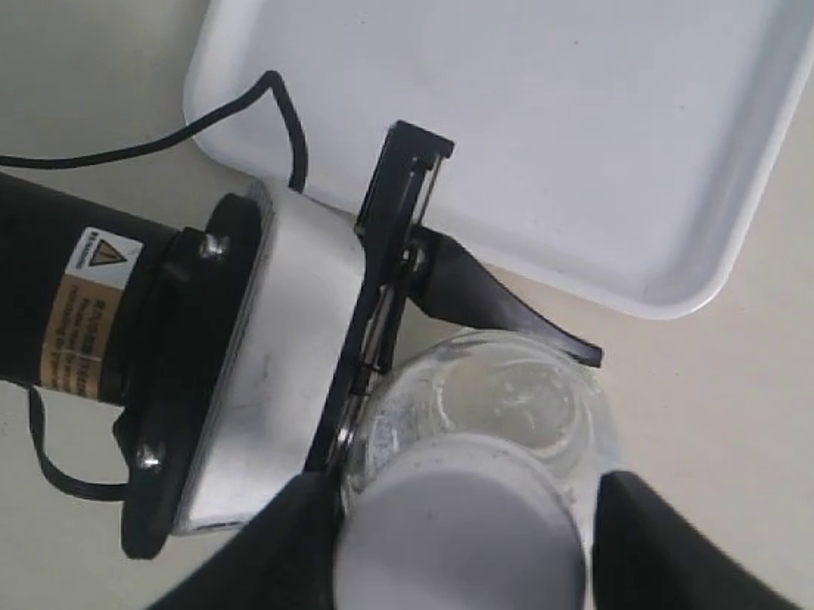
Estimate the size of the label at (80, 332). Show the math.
Real span ≈ 4.6 cm
Edge pixels: (63, 391), (110, 233)
Span in pixels = √((110 − 63)² + (391 − 233)²) = 165 px
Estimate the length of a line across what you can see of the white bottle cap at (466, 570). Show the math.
Real span ≈ 3.8 cm
Edge pixels: (335, 570), (584, 570)
Span in pixels = 584 − 335 = 249 px
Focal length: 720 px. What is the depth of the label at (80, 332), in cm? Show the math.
Distance from the camera = focal length × real span ÷ span in pixels = 720 × 4.6 ÷ 165 = 20.1 cm
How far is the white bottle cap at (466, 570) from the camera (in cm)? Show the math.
Distance from the camera = focal length × real span ÷ span in pixels = 720 × 3.8 ÷ 249 = 11.0 cm
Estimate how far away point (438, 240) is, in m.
0.22
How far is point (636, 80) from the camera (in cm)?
32.7
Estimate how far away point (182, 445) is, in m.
0.14
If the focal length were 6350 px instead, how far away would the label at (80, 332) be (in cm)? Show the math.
Distance from the camera = focal length × real span ÷ span in pixels = 6350 × 4.6 ÷ 165 = 177.0 cm
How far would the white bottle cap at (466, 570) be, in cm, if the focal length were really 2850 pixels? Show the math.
Distance from the camera = focal length × real span ÷ span in pixels = 2850 × 3.8 ÷ 249 = 43.5 cm
